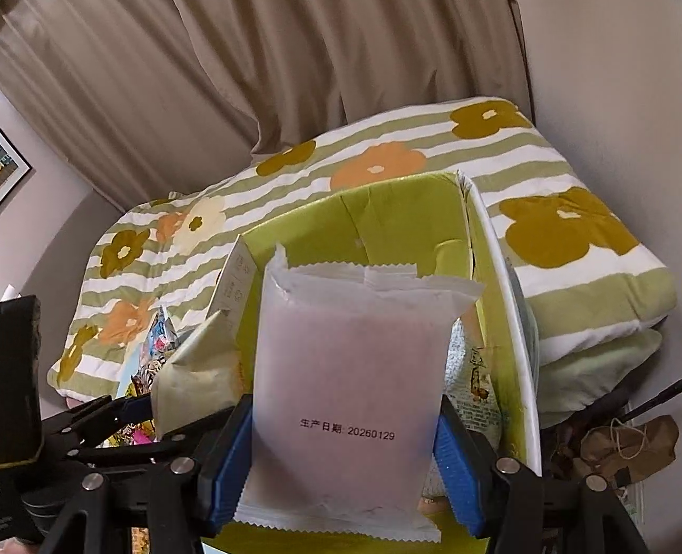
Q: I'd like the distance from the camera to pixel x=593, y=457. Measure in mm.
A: Looks like 446 mm.
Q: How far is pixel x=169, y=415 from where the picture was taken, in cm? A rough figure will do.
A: That's 15 cm.
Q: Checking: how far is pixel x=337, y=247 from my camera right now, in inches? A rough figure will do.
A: About 14 in from the camera.
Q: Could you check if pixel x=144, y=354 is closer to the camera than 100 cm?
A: yep
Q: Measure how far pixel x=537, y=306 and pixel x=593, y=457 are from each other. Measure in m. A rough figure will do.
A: Approximately 0.41 m.
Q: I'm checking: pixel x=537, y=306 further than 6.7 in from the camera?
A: yep
